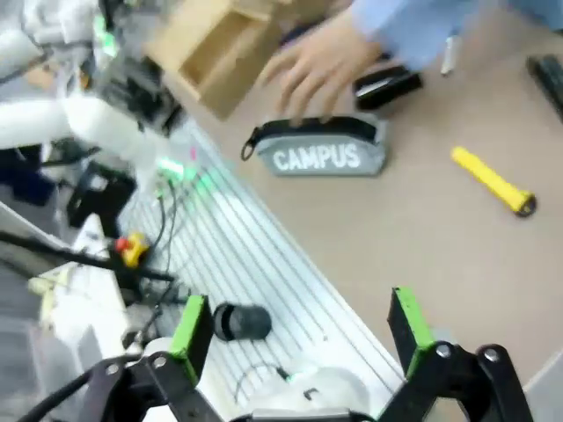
Operator: Estimate how far from the lens the spot at pixel (x=347, y=363) is.
Robot: Roughly 54.2cm from the viewpoint.
Operator: Camera distance of the spot at pixel (x=475, y=332)?
Robot: 33.9cm from the camera.
Operator: The spot at pixel (x=187, y=235) is how far from the camera?
Robot: Estimated at 87.5cm.
Operator: Depth comparison between the spot at pixel (x=195, y=258) and the spot at pixel (x=515, y=15): which is farther?
Robot: The spot at pixel (x=195, y=258) lies farther out.
Operator: Could you figure out which of the spot at pixel (x=44, y=75) and the spot at pixel (x=345, y=110) is farther away?
Robot: The spot at pixel (x=44, y=75), by depth.
Operator: What is the true 3D distance from the spot at pixel (x=187, y=235) to the spot at pixel (x=44, y=75)?
Robot: Looks like 277.8cm.
